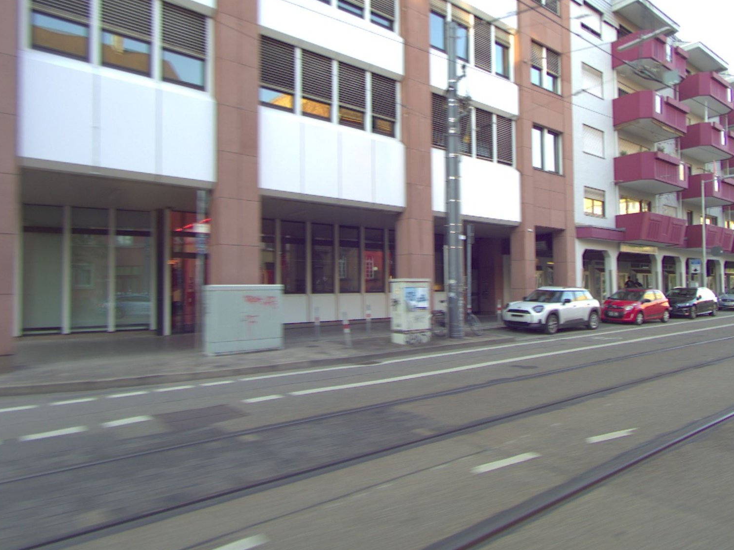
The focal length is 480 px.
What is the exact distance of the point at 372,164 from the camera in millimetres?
14573

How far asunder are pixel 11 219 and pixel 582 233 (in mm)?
19886

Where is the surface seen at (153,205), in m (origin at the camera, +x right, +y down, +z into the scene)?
(-6.32, -1.97, 14.61)

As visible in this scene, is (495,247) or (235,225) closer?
(235,225)

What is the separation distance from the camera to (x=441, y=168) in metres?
16.3

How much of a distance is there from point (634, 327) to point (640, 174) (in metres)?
8.70

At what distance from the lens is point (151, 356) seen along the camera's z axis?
412 inches

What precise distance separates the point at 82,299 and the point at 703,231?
30.1 meters

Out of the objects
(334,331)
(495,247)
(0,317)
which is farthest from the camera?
(495,247)

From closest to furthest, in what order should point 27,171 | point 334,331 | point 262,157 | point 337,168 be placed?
point 27,171 → point 262,157 → point 337,168 → point 334,331

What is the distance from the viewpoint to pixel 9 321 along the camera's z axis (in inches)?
365

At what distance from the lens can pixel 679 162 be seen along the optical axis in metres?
24.1

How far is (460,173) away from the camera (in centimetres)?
1690

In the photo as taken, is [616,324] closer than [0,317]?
No

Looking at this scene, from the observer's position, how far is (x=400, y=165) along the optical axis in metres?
15.2

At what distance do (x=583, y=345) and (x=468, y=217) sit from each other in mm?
6675

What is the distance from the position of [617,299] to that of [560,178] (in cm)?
545

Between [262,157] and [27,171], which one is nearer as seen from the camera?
[27,171]

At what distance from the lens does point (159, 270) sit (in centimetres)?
1472

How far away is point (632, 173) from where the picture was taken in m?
22.2

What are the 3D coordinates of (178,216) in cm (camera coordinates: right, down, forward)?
(-672, -203, 1760)

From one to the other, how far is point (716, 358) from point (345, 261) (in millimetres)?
13098

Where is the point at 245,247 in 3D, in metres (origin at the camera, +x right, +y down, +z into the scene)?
(-2.97, -0.65, 12.02)
